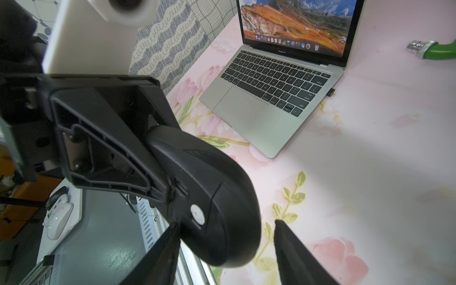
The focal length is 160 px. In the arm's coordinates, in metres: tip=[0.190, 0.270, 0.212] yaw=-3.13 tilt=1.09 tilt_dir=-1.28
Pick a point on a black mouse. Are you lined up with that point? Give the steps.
Black mouse: pixel (217, 197)
Spot straight below the gripper: (226, 230)
Offset right in the picture: about 0.011 m (as if seen from straight overhead; perspective puts the point's pixel left of the landing spot)
Offset up in the picture: about 0.010 m
Picture right, in the arm's axes = (cos(yaw), sin(yaw)) = (cos(-3.13), sin(-3.13)) = (-1.000, -0.012)
Picture up, in the arm's axes = (-sin(yaw), cos(yaw)) = (0.012, -1.000)
Move = offset right * picture right + offset up * picture up = 0.011 * (-1.000, -0.012) + 0.010 * (0.012, -1.000) = (-0.011, -0.010) m
Goal = tip + move = (0.190, 0.270) + (-0.011, -0.010) = (0.179, 0.260) m
Distance to move = sqrt((-0.011)^2 + (-0.010)^2) = 0.015 m
Lined up (within 0.02 m)? 0.015 < 0.02, so yes
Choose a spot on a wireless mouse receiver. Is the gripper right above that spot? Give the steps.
Wireless mouse receiver: pixel (330, 92)
Spot straight below the gripper: (226, 230)
Offset right in the picture: about 0.122 m
Offset up in the picture: about 0.221 m
Picture right, in the arm's axes = (cos(yaw), sin(yaw)) = (cos(-3.13), sin(-3.13)) = (-1.000, -0.012)
Picture up, in the arm's axes = (-sin(yaw), cos(yaw)) = (0.012, -1.000)
Move = offset right * picture right + offset up * picture up = 0.122 * (-1.000, -0.012) + 0.221 * (0.012, -1.000) = (-0.119, -0.222) m
Goal = tip + move = (0.190, 0.270) + (-0.119, -0.222) = (0.071, 0.048) m
Distance to move = sqrt((-0.119)^2 + (-0.222)^2) = 0.252 m
Lined up (within 0.02 m)? 0.252 >= 0.02, so no
